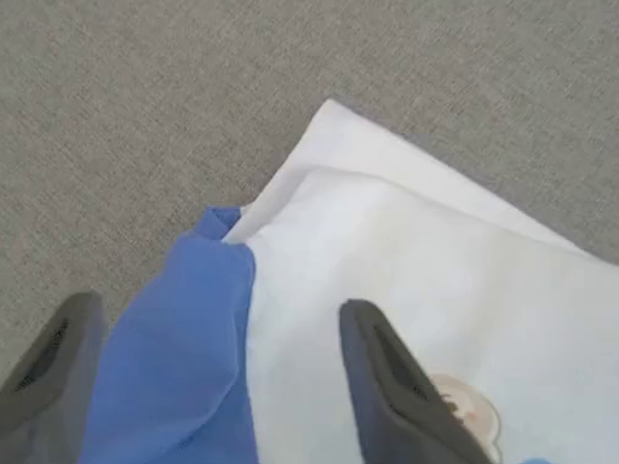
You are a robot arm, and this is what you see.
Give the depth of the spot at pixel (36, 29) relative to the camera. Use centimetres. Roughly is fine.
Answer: 24 cm
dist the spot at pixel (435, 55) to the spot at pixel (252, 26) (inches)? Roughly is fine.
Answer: 3 in
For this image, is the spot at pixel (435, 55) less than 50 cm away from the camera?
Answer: yep
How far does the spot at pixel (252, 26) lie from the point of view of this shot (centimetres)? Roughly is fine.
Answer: 24 cm
